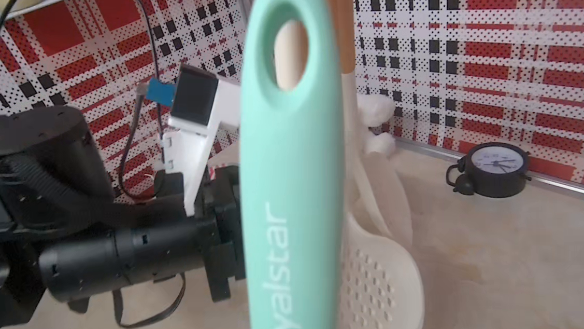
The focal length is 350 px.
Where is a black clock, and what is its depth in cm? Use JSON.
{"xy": [492, 166], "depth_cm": 54.9}
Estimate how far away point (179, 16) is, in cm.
74.3
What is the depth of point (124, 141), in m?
0.744
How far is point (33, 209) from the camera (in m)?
0.208
